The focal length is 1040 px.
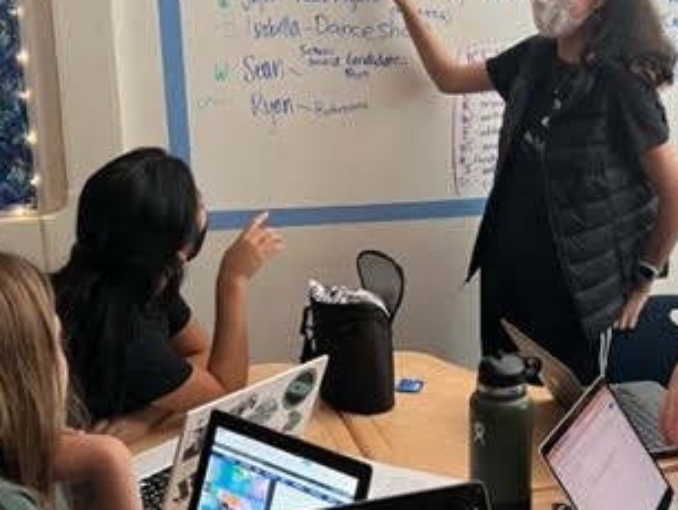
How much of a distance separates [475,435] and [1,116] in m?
1.53

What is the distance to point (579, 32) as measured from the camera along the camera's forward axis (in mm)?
2322

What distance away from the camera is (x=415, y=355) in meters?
2.09

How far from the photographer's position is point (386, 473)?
150 centimetres

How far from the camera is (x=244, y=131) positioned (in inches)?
101

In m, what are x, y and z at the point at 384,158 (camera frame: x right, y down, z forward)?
(0.12, -0.24, 2.64)

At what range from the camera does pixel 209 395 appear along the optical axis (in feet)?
5.67

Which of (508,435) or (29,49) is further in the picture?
(29,49)

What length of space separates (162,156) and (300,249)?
2.89 ft

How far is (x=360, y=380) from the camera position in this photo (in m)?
1.74

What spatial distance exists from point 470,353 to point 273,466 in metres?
1.62

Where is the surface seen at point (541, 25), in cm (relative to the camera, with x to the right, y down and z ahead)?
(46, -52, 233)

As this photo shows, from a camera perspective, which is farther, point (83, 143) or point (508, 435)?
point (83, 143)

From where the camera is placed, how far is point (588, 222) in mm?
2309

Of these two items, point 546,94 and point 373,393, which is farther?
point 546,94

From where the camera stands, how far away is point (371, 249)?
267 centimetres

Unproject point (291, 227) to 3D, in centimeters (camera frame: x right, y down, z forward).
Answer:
(-12, -7, 263)

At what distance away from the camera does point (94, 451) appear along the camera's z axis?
1139 millimetres

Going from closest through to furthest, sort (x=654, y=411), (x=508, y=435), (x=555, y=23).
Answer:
(x=508, y=435) → (x=654, y=411) → (x=555, y=23)

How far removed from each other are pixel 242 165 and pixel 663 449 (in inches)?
53.0

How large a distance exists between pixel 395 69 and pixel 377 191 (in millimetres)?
308

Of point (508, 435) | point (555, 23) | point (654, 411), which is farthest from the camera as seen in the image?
point (555, 23)

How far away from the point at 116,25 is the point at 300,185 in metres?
0.57
